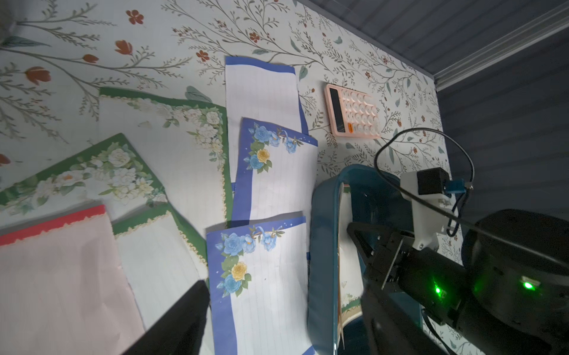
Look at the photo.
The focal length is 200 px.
the red-bordered sheet at pixel column 56, row 277 distance from fingertips:
194 mm
